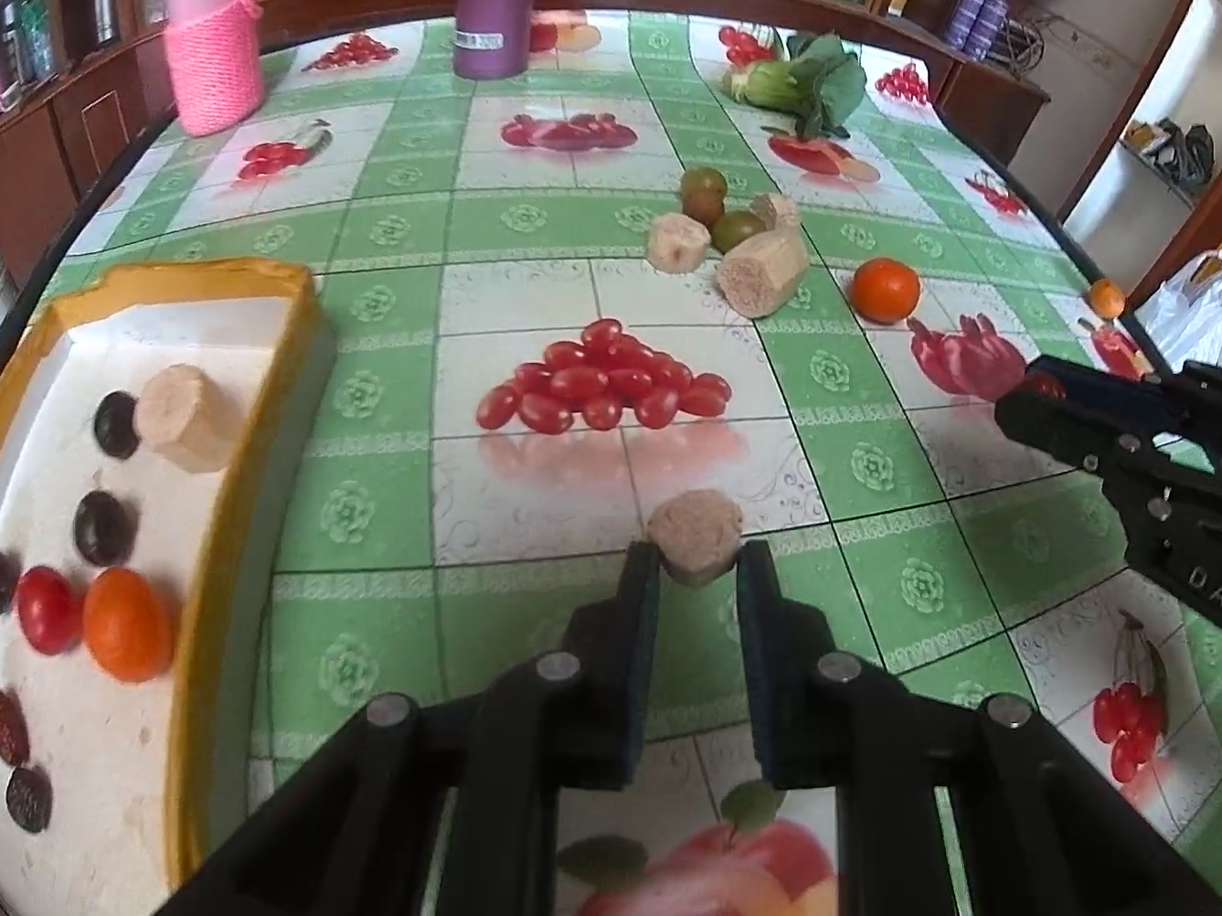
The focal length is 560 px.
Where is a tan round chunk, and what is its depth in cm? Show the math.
Location: (695, 528)
Endpoints: (677, 496), (723, 573)
Size in the image = √((723 − 677)² + (573 − 496)²) = 90 px
True size ≈ 2.0 cm
Distance from the camera = focal length × true size ÷ size in the image = 560 × 2.0 ÷ 90 = 12.4 cm
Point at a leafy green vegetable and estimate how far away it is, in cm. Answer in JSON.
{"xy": [817, 87], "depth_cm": 37.2}
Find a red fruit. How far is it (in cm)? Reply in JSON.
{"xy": [492, 413], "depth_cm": 19.0}
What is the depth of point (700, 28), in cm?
45.3
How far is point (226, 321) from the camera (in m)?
0.164
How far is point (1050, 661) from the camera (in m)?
0.174
